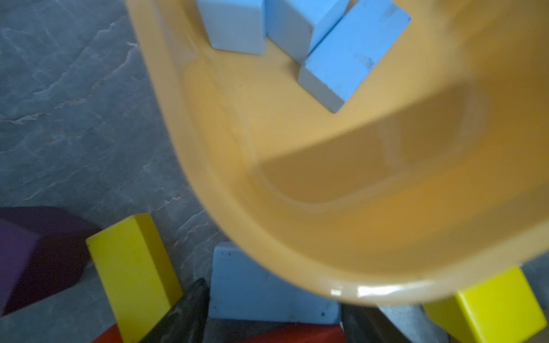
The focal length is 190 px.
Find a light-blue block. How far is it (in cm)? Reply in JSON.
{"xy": [344, 59], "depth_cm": 9.8}
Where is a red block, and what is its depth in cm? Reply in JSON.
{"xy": [311, 331], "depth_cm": 8.4}
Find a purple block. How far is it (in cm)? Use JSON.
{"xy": [54, 250], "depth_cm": 7.9}
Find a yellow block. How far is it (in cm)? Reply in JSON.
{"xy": [130, 259], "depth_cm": 8.8}
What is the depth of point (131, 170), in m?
0.105
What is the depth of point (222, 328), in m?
0.097
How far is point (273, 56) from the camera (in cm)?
11.3
